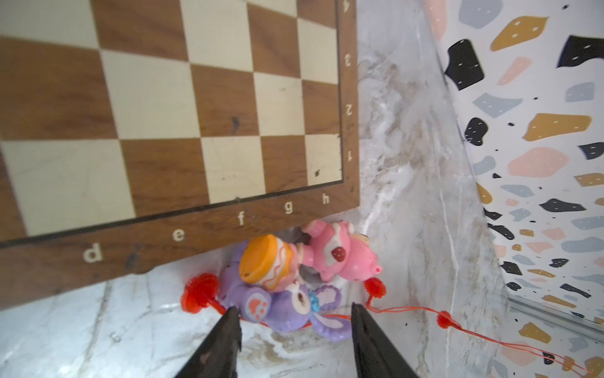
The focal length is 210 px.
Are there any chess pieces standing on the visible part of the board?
No, the visible squares are empty.
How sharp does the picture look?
Somewhat soft and slightly blurry
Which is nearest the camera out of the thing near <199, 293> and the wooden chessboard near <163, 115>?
The wooden chessboard
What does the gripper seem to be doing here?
It seems to be reaching for or handling the colorful toy with a red string.
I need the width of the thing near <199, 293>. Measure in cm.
1.7 centimetres
